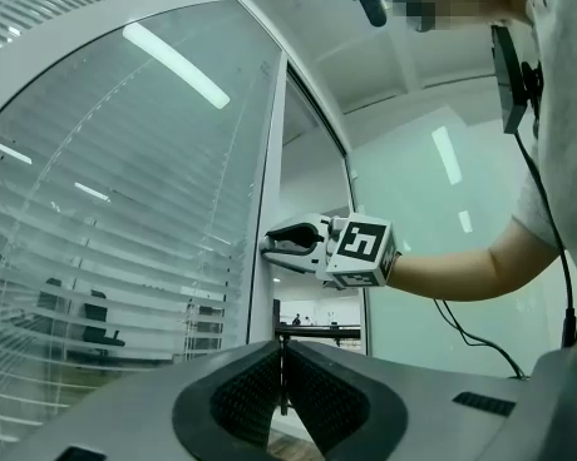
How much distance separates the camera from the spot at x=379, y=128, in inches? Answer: Around 87.9 inches
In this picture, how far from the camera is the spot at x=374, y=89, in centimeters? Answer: Around 234.0 centimeters
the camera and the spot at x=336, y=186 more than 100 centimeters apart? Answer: Yes
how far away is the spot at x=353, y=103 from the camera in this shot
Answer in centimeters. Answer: Around 254.1 centimeters
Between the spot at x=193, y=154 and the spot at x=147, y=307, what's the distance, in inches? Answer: Around 9.6 inches
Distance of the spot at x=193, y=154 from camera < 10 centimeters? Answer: No
